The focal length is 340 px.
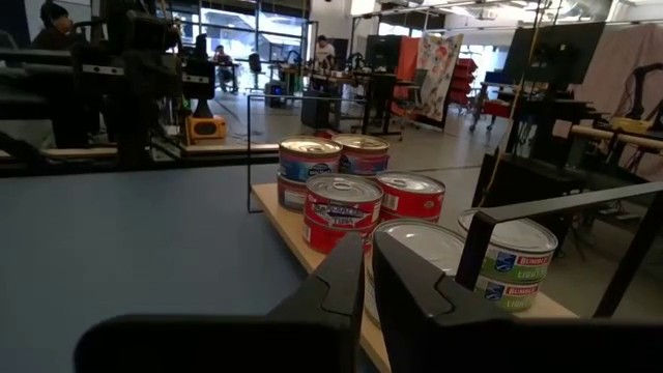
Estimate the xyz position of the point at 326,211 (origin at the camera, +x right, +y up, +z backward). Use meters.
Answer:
(-0.007, -0.023, -0.338)

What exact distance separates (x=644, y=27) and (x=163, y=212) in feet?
15.455

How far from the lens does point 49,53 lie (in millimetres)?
1014

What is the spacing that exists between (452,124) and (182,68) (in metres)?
5.738

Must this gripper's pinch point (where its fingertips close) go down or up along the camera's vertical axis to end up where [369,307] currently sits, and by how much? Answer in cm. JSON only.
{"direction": "down", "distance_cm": 7.5}

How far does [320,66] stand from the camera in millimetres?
4297

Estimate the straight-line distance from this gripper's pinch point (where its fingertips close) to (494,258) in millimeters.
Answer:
218

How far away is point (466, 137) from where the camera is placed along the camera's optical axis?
204.71 inches

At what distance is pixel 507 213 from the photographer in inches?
6.19

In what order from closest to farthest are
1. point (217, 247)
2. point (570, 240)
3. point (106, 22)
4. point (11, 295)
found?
point (11, 295), point (217, 247), point (106, 22), point (570, 240)

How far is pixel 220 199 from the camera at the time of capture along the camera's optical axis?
56.3 cm

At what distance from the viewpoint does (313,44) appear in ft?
13.844

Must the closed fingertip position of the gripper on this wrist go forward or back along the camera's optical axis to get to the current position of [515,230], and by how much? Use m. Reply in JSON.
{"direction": "forward", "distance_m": 0.202}

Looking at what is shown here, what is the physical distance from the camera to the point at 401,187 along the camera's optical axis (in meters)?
0.388

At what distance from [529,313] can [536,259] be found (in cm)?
5.7

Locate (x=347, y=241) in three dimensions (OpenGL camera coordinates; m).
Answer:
(0.004, -0.015, -0.095)

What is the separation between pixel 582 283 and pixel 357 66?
3.612 metres

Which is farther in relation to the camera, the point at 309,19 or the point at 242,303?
the point at 309,19

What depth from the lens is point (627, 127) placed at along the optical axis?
222.1 centimetres

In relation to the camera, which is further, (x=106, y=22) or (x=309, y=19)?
(x=309, y=19)

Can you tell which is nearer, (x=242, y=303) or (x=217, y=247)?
(x=242, y=303)

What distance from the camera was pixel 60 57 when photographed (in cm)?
100.5

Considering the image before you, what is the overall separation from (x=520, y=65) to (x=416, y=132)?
2479 mm

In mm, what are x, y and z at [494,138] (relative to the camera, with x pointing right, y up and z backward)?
(2415, 763, -5038)

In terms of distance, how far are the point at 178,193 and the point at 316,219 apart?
330 millimetres

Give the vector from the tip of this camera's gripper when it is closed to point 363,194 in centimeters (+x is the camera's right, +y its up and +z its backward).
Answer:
(2.0, 1.3, -24.3)

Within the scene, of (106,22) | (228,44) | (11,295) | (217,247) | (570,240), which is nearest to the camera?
(11,295)
